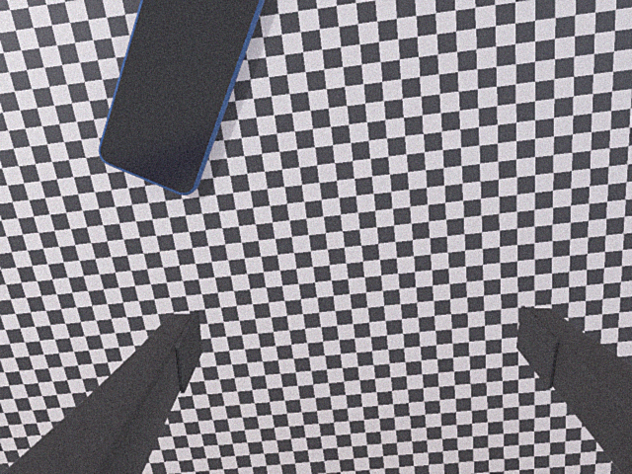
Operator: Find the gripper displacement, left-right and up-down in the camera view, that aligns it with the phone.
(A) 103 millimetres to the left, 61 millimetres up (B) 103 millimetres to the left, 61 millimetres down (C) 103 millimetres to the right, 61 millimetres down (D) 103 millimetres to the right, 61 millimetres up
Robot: A
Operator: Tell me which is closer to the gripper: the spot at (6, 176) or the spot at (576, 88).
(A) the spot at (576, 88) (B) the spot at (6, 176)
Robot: A
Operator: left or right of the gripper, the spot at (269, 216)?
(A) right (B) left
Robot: B
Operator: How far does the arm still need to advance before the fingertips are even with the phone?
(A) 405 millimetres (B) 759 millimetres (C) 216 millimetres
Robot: C
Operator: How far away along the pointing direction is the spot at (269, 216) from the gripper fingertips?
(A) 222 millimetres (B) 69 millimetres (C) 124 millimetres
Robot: A
